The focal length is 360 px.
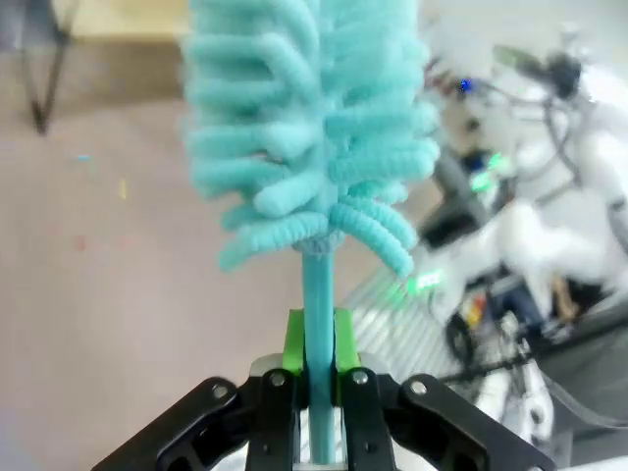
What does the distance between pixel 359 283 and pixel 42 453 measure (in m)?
0.56

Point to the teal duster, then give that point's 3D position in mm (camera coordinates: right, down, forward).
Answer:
(304, 127), at (-3, -29, 88)

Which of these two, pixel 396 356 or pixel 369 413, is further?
pixel 396 356

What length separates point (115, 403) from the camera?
0.31 m

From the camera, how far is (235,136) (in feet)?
0.29

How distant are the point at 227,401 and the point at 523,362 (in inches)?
24.83

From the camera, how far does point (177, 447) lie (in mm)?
77

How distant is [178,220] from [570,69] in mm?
702

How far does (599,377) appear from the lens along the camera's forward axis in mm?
1959

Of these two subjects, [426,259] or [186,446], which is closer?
[186,446]

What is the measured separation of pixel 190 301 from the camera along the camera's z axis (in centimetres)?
42.3

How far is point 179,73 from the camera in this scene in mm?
570

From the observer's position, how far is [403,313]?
0.93 meters

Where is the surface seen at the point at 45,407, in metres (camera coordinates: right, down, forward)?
(-0.272, 0.168, 0.257)

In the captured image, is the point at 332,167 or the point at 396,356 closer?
the point at 332,167

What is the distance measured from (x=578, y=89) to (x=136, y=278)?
0.76 m

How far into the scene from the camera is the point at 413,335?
0.92 meters

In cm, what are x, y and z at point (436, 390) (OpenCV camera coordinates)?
(3.6, 4.4, 9.6)
